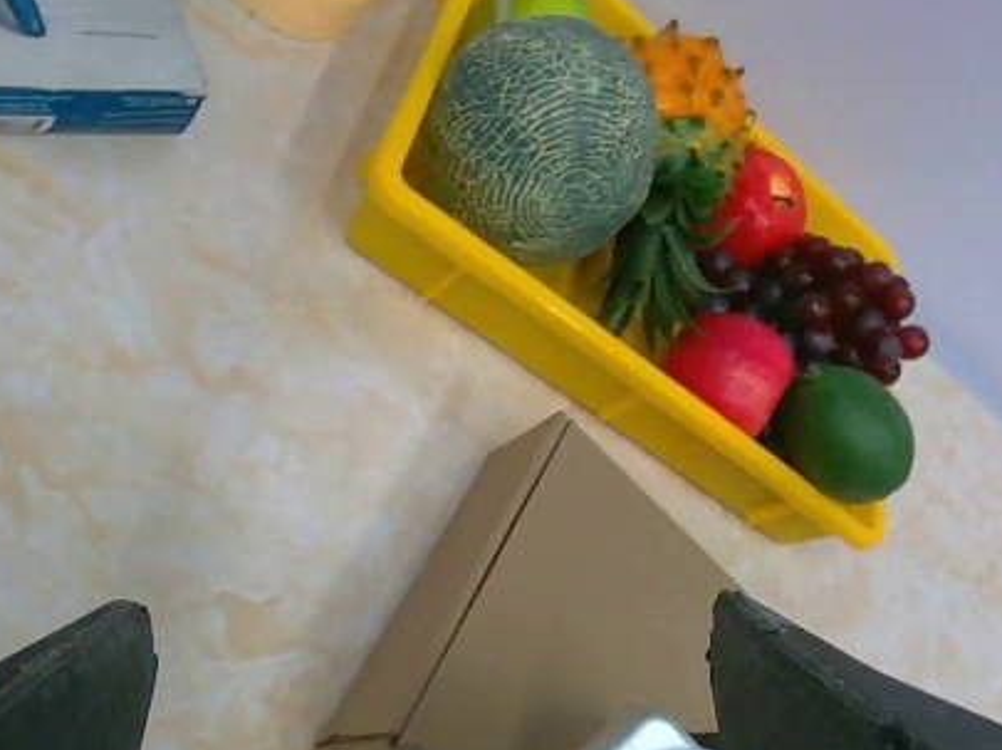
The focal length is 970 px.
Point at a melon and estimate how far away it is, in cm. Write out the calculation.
Position in the image: (543, 125)
Edges: (448, 66), (639, 203)
Apparent size = √((639 - 448)² + (203 - 66)²) = 235 px
True size ≈ 11.3 cm
Distance = focal length · true size / apparent size = 970 · 11.3 / 235 = 46.6 cm
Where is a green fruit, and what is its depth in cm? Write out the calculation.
Position in the image: (844, 434)
Edges: (795, 382), (900, 487)
Apparent size = √((900 - 795)² + (487 - 382)²) = 148 px
True size ≈ 8.2 cm
Distance = focal length · true size / apparent size = 970 · 8.2 / 148 = 53.7 cm
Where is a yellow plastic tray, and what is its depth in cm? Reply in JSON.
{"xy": [538, 315], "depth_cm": 47.3}
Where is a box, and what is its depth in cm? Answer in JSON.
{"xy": [552, 617], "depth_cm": 41.4}
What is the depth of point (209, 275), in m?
0.442
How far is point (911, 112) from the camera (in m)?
0.632
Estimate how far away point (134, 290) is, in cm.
42.0
